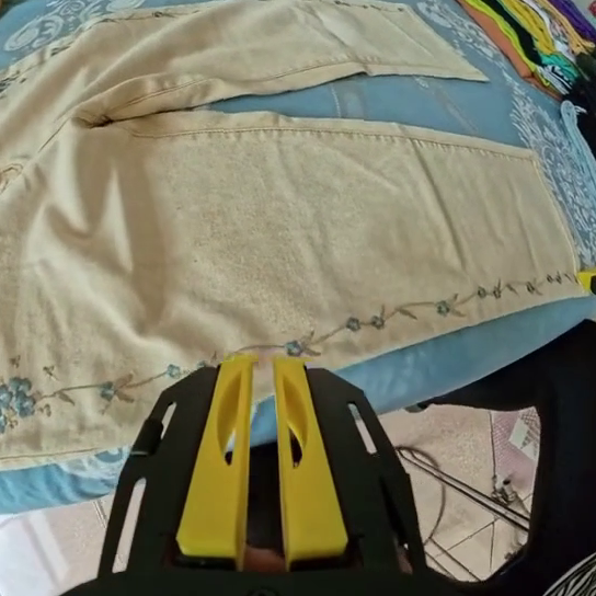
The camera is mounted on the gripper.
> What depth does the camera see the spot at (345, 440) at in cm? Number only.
8.0
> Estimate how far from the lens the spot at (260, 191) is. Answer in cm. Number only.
28.5
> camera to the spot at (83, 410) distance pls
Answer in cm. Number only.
19.4
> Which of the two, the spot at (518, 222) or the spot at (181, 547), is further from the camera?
spot at (518, 222)
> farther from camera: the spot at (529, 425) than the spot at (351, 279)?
yes
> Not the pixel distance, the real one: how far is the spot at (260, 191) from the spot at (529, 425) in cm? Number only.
132.4
